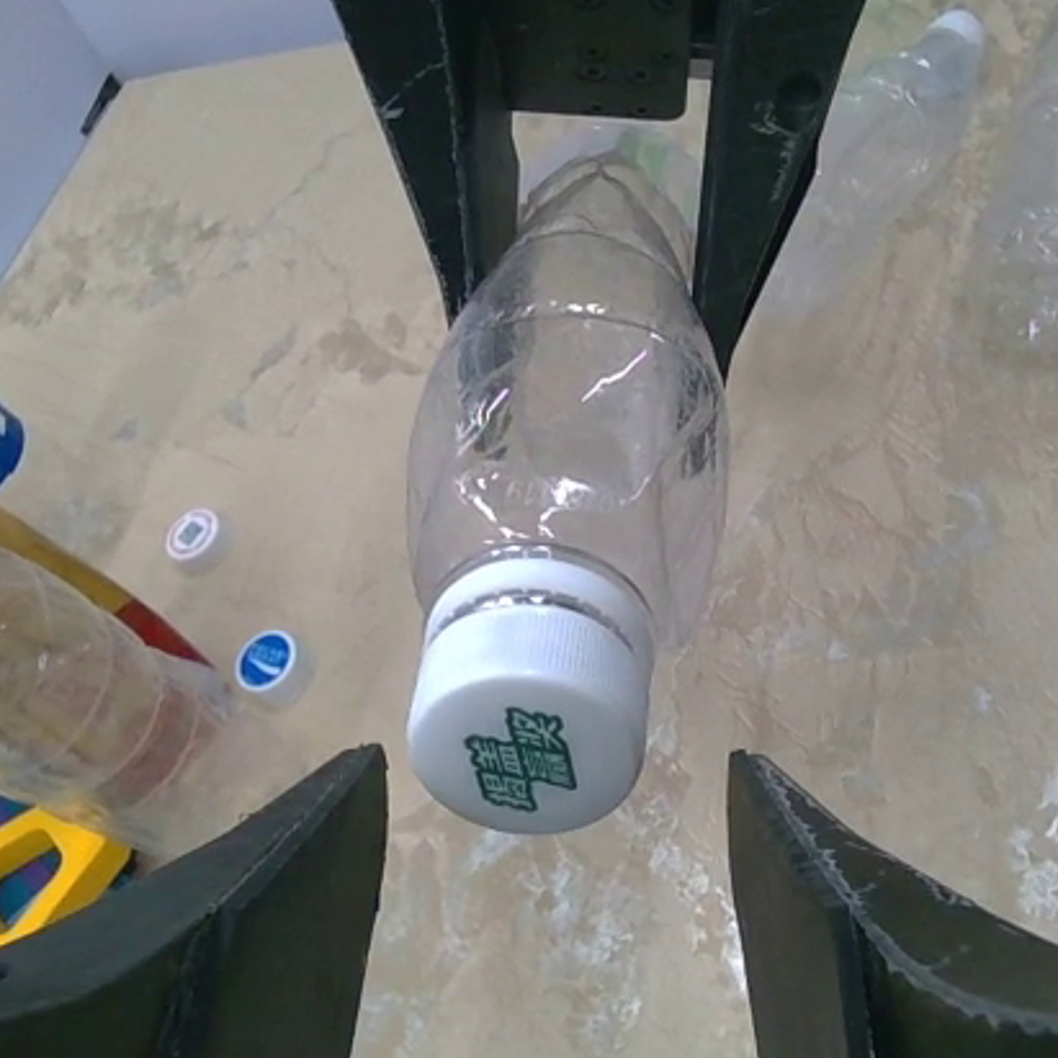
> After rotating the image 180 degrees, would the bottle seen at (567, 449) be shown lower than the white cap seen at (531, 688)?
Yes
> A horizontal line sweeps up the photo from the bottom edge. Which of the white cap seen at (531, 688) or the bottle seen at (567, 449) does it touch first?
The white cap
